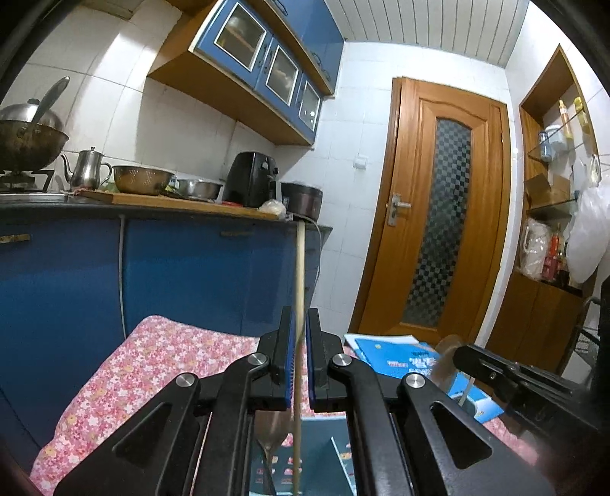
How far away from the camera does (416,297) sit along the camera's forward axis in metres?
1.24

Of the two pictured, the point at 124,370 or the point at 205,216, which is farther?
the point at 205,216

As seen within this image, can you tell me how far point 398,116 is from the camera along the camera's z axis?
1.19 m

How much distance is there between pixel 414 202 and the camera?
1.18m

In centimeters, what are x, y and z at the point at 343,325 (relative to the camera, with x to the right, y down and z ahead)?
(25.8, 46.7, 148.9)

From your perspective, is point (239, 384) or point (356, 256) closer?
point (239, 384)

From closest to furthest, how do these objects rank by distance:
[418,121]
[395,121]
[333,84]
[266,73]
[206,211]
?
[206,211]
[266,73]
[418,121]
[395,121]
[333,84]

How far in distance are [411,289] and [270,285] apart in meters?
0.81

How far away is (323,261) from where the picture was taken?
1.50 m

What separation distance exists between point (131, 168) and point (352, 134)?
1.31 metres

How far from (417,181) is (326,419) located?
131.6cm

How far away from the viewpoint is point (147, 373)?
0.22m

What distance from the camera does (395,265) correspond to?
1.24 meters

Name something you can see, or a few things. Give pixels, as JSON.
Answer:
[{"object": "spoon bowl", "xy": [271, 429]}, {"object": "teal holder", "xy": [324, 462]}, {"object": "pale chopstick", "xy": [300, 267]}]

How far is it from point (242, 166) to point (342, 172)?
0.68m

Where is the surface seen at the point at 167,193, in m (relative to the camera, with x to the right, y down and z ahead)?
(-0.422, -0.189, 0.621)

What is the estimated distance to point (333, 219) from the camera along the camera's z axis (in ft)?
4.81

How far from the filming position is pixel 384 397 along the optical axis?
0.06 m
